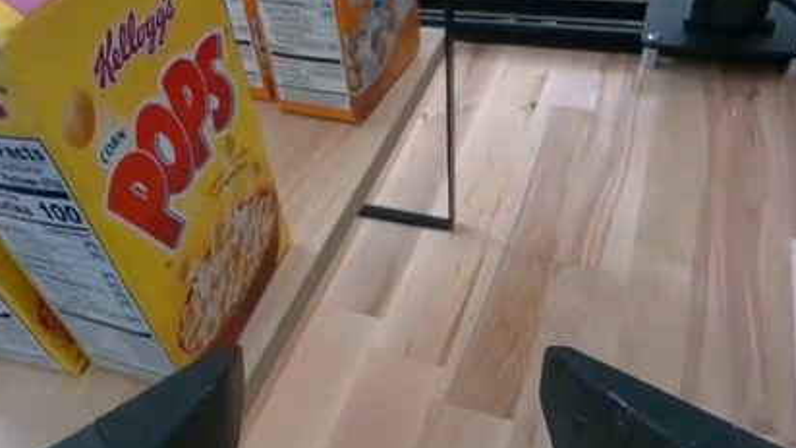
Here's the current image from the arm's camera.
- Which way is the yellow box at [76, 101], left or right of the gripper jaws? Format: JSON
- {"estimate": "left"}
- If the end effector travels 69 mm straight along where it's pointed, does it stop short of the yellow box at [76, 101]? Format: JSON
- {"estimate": false}
